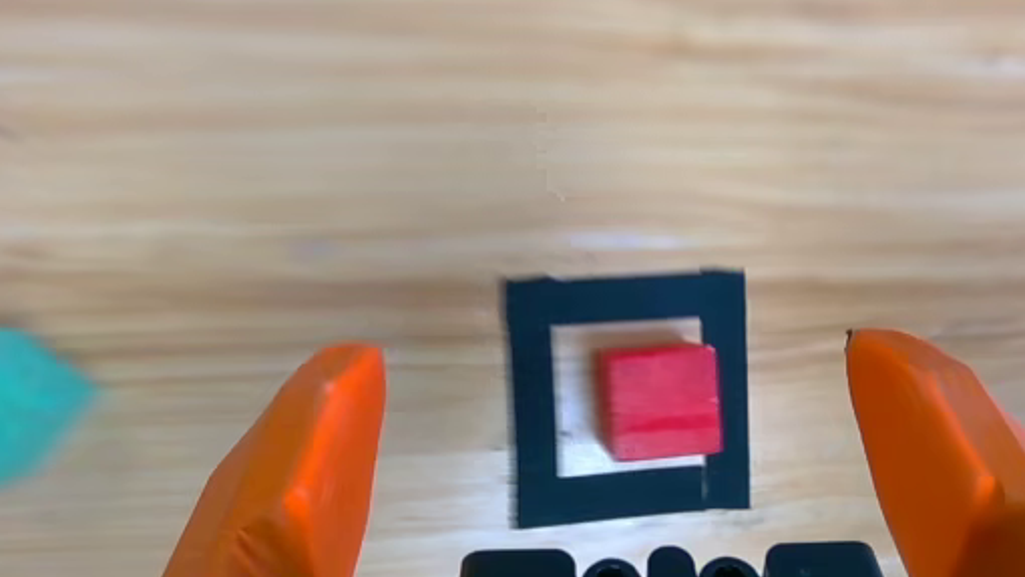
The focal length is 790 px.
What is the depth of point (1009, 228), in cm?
34.7
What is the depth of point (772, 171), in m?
0.334
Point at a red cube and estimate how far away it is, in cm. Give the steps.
Position in the image: (658, 391)
Edge pixels: (599, 406), (719, 397)
Apparent size = sqrt((719 - 599)^2 + (406 - 397)^2) = 120 px
True size: about 4.5 cm
Depth = focal length * true size / apparent size = 790 * 4.5 / 120 = 29.6 cm
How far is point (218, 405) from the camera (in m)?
0.312
